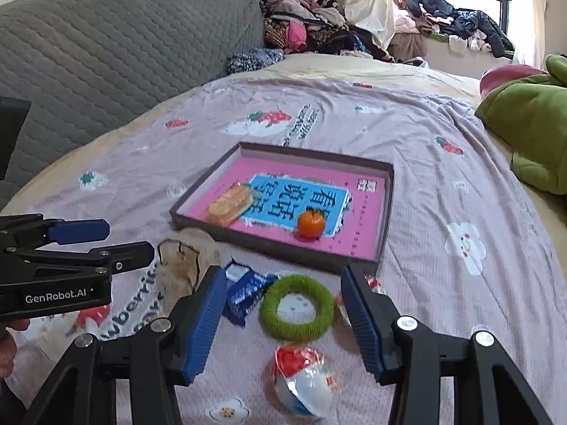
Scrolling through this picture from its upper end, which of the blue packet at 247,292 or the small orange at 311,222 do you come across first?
the small orange

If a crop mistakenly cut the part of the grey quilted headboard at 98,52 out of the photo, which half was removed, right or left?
left

